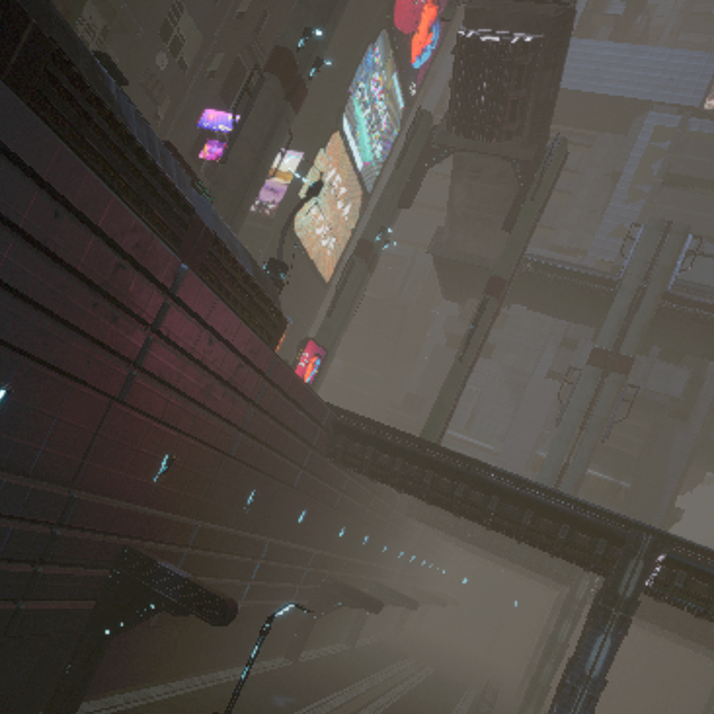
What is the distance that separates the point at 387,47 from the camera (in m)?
43.0

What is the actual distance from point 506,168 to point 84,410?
98.7 ft

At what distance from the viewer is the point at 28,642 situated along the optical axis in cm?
1368

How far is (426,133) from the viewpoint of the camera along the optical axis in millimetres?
37718

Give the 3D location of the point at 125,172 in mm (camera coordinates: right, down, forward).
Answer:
(-4862, -3723, 13442)

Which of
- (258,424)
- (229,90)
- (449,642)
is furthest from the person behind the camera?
(449,642)

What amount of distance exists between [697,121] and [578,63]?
12.7m

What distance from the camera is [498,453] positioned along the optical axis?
166ft

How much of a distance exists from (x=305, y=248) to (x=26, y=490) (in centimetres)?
3016

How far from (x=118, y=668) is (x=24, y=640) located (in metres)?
4.82

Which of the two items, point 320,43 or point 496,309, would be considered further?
point 496,309

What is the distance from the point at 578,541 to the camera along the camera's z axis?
891 inches

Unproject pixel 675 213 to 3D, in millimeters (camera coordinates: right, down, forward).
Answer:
(23875, -10212, 52118)

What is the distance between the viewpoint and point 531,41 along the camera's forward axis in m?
31.9

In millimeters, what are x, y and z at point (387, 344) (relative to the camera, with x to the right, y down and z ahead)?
(2899, -818, 66415)

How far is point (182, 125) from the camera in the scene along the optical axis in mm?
28903

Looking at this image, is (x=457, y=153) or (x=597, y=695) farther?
(x=457, y=153)

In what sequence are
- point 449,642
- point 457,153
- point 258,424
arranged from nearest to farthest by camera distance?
point 258,424, point 457,153, point 449,642

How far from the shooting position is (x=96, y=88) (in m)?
12.4

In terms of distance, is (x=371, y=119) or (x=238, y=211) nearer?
(x=238, y=211)

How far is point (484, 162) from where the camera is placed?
125 ft

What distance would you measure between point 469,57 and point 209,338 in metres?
22.4

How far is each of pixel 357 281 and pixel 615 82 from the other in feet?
127
